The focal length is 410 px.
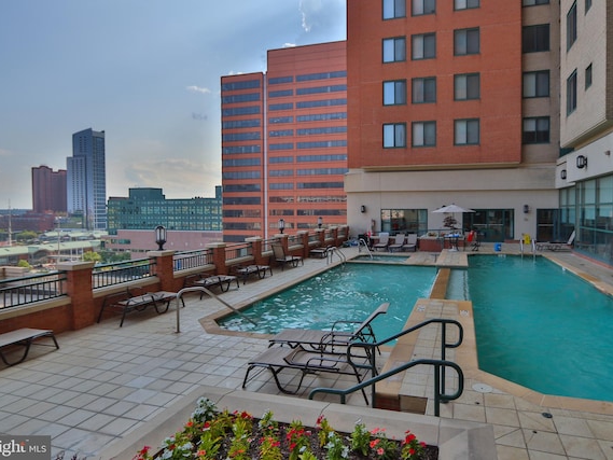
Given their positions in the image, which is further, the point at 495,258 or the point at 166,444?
the point at 495,258

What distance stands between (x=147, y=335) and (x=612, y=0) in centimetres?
1637

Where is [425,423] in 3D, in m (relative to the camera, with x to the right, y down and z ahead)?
(1.05, 1.71, 3.56)

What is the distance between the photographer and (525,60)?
78.9 ft

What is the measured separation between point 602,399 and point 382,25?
25.4 m

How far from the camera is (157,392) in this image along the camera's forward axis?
17.8ft

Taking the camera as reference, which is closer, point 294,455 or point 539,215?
point 294,455

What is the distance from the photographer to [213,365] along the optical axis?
635 centimetres

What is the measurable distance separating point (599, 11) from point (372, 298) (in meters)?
12.1

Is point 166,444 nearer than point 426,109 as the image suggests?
Yes

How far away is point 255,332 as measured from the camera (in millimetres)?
8693

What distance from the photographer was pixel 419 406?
4678mm

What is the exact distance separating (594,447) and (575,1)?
1919cm

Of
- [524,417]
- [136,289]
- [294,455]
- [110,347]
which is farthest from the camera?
[136,289]

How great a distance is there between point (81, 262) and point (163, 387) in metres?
4.28

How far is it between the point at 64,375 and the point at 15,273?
12985 millimetres

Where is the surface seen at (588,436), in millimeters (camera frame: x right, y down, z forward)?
(2627, 1924, 3698)

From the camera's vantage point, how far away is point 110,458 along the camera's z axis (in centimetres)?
331

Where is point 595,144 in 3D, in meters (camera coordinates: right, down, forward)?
(10.60, -3.12, 14.58)

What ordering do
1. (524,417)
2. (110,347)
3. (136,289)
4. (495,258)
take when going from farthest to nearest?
(495,258) > (136,289) > (110,347) > (524,417)

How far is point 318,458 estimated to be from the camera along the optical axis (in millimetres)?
3231

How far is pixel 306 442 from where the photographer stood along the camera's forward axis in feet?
10.8

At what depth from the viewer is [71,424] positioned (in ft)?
15.4
